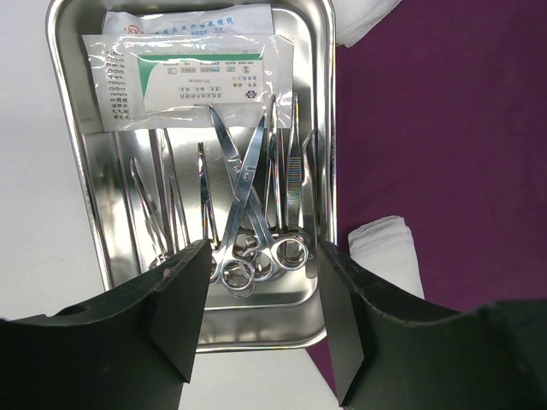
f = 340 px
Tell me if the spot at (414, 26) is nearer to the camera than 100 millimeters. No
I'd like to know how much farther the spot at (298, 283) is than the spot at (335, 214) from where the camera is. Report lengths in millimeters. Roughly 62 millimeters
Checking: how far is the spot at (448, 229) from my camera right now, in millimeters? Roughly 263 millimeters
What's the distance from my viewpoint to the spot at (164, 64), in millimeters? Roughly 214 millimeters
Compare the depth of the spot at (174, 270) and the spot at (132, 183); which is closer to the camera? The spot at (174, 270)
